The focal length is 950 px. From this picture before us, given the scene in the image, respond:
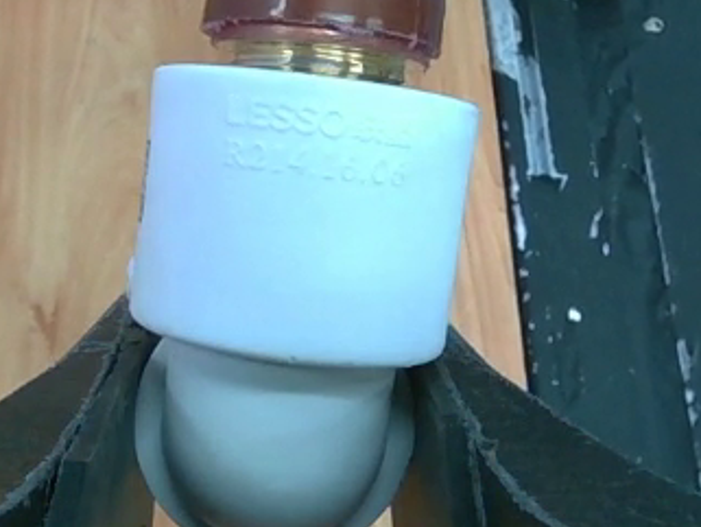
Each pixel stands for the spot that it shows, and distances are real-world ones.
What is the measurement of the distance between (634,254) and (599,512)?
36.3 cm

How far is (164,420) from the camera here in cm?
10.7

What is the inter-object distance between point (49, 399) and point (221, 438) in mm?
19

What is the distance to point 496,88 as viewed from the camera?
44.9 cm

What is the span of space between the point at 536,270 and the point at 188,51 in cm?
18.9

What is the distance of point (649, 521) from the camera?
0.071 m

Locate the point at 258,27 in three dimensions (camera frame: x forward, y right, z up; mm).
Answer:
(96, -10, 24)

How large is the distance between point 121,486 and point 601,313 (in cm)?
34.1

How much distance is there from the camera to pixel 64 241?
40.9 cm

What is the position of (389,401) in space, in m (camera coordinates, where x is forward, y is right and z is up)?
(0.111, 0.004, -0.016)

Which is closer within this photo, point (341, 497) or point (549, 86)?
point (341, 497)

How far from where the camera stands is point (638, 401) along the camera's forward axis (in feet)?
1.316

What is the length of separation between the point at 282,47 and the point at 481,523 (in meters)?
0.050

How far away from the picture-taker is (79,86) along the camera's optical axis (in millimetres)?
432

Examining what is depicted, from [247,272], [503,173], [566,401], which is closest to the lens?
[247,272]

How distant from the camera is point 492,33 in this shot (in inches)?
17.93

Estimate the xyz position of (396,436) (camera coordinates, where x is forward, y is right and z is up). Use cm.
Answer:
(11.4, 0.5, -2.0)

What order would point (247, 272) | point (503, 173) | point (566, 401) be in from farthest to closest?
point (503, 173) > point (566, 401) > point (247, 272)

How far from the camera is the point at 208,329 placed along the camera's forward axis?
0.314 ft

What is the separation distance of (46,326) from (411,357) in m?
0.326

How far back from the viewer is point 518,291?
418 mm

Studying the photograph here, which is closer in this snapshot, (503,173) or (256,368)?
(256,368)

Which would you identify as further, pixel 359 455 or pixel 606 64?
pixel 606 64
